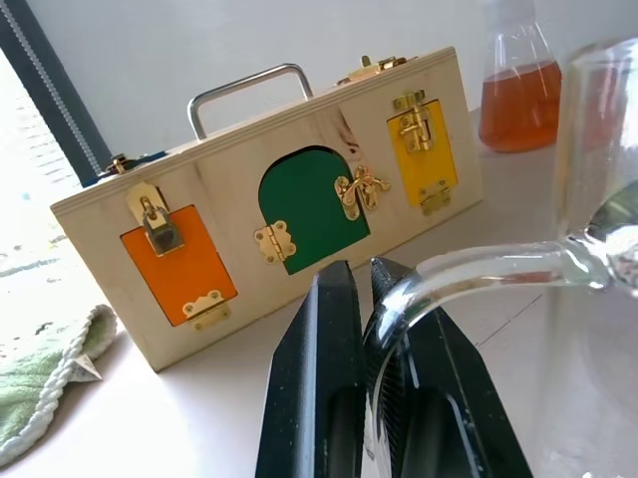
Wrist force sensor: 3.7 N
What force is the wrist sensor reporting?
The wrist sensor is reporting 3.7 N.
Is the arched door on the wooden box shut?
Yes, the arched door is closed.
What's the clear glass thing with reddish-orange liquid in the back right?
It's a conical flask, like the ones used in a lab.
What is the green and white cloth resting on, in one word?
Table
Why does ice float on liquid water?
Ice floats because water expands as it freezes, making it less dense than the liquid.
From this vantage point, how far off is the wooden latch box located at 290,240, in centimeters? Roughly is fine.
28cm
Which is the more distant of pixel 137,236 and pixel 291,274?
pixel 291,274
